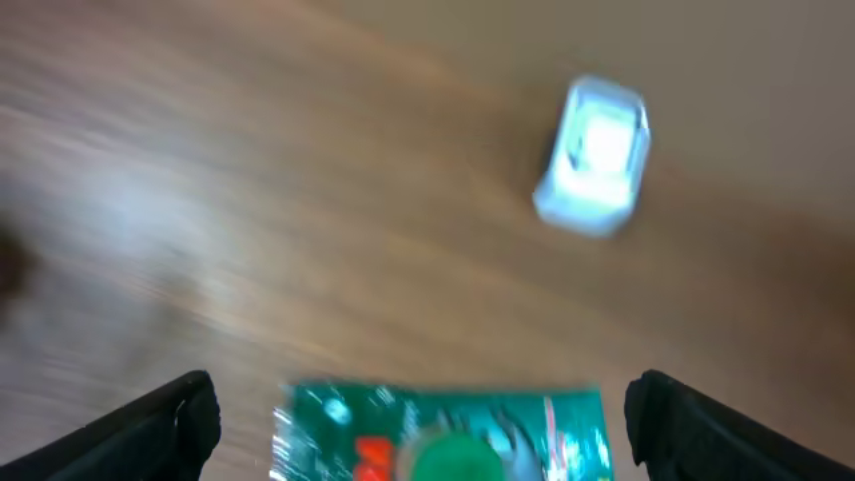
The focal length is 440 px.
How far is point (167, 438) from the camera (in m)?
0.078
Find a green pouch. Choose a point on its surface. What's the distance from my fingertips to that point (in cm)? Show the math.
Where the fingertips would meet: pixel (425, 395), depth ~ 9.5 cm
Green pouch: pixel (361, 432), depth ~ 35.7 cm
Forward = object depth - fingertip depth = 35.7 - 9.5 = 26.2 cm
Right of the fingertips ~ -5.5 cm
Down from the fingertips ~ 12.4 cm
Straight-line distance = sqrt(forward**2 + right**2 + down**2) = sqrt(26.2**2 + (-5.5)**2 + 12.4**2) = 29.5 cm
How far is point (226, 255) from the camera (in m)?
0.398
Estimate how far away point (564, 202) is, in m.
0.455
